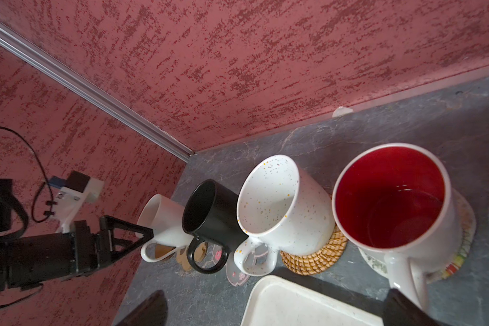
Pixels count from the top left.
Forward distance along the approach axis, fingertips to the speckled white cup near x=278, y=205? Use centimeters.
Around 19.8 centimeters.
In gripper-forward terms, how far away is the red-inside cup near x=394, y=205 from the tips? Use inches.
Around 5.3 inches.
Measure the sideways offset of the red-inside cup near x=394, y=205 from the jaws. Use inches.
5.2 inches to the right.
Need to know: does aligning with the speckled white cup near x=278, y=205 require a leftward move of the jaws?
No.
